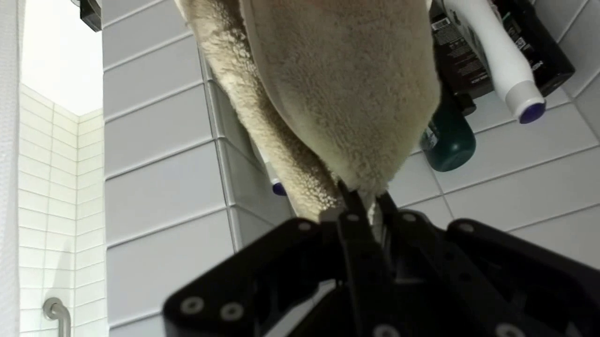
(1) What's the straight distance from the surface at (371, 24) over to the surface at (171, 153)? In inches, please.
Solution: approx. 10.5 in
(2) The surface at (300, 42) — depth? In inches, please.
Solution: approx. 5.9 in
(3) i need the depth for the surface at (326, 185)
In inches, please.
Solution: approx. 6.0 in
